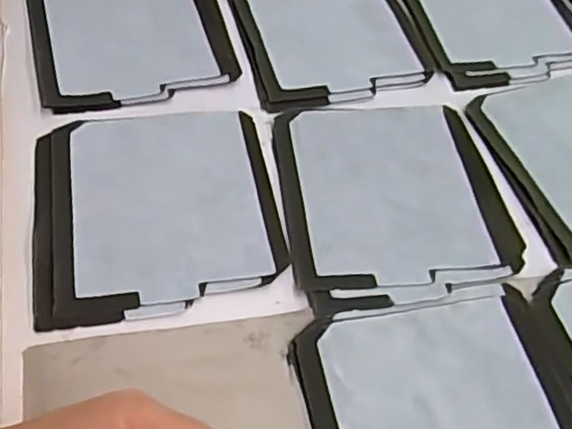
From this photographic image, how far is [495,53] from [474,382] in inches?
10.18

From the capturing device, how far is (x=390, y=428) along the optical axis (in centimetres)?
32.4

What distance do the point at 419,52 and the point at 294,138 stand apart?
0.13 metres

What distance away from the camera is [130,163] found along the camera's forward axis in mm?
402

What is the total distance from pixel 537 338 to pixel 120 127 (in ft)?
0.90

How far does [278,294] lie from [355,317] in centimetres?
4.3

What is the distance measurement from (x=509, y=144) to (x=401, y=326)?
16.6cm

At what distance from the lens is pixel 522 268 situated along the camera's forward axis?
1.267 feet

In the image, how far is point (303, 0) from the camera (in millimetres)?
502

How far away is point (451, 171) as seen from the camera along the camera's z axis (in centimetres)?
41.9

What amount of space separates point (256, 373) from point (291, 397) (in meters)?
0.02

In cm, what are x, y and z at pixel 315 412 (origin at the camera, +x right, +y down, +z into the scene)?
(1.4, 9.8, 32.9)

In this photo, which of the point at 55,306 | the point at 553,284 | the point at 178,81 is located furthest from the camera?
the point at 178,81

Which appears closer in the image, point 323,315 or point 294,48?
point 323,315

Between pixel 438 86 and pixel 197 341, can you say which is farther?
pixel 438 86

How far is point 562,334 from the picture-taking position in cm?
36.6

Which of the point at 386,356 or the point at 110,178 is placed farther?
the point at 110,178

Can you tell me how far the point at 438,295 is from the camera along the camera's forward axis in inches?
14.58

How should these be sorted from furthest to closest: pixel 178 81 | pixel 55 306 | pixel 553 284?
pixel 178 81 > pixel 553 284 > pixel 55 306

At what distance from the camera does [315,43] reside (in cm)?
47.2

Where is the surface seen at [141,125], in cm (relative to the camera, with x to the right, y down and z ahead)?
(-9.3, -5.7, 42.1)

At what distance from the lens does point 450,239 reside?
1.289 ft

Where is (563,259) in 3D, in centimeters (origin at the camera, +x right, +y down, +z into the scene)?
(16.1, 2.6, 39.5)
